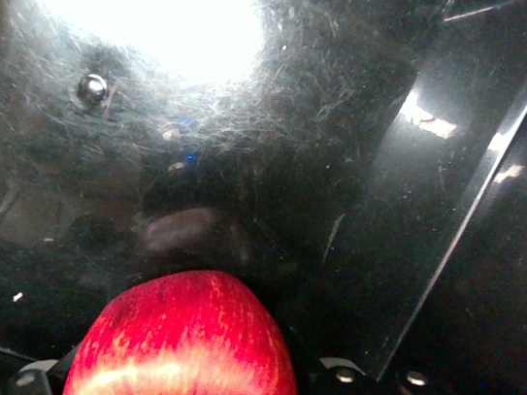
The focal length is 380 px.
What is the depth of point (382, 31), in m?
0.130
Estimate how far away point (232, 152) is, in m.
0.138
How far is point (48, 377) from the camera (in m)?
0.111
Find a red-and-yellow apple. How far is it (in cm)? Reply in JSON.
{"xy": [182, 350], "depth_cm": 8.5}
